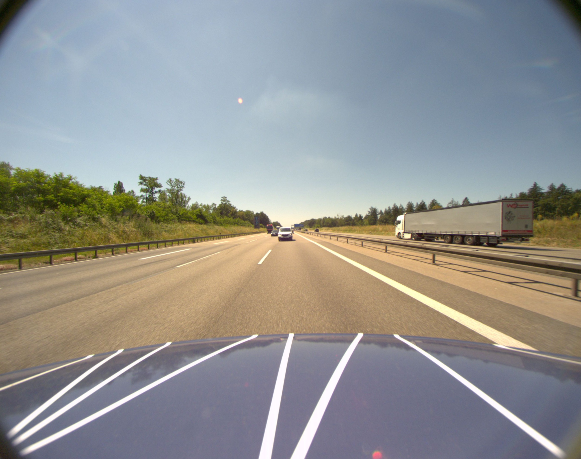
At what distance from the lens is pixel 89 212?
63.7 ft

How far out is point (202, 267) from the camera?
9.38m

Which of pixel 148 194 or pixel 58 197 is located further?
pixel 148 194

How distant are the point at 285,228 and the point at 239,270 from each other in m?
18.4

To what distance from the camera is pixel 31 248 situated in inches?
493

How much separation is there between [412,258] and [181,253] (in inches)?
618

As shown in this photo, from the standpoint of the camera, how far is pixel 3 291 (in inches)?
165

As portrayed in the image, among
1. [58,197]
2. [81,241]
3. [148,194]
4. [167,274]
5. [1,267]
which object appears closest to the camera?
[167,274]

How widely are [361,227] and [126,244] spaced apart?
73267 mm

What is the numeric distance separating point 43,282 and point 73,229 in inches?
491

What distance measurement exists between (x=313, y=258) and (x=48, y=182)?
83.8 feet

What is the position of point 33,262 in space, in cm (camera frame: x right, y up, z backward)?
(-1432, -172, -1131)

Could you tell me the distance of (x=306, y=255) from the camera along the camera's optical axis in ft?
37.7

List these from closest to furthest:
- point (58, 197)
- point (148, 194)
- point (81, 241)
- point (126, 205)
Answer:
1. point (81, 241)
2. point (58, 197)
3. point (126, 205)
4. point (148, 194)

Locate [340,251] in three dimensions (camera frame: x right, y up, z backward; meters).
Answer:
(3.13, -1.24, -13.04)

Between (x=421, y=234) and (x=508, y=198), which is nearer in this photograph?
(x=508, y=198)

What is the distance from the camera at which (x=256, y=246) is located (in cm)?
1897

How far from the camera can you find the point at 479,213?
18384 mm

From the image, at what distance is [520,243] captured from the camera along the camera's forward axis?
1510cm

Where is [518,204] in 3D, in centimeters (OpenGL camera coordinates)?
(1693, 208, -1525)

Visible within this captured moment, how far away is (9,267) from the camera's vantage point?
1017 cm

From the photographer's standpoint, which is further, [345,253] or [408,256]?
[345,253]

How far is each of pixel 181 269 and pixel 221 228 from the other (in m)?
43.6
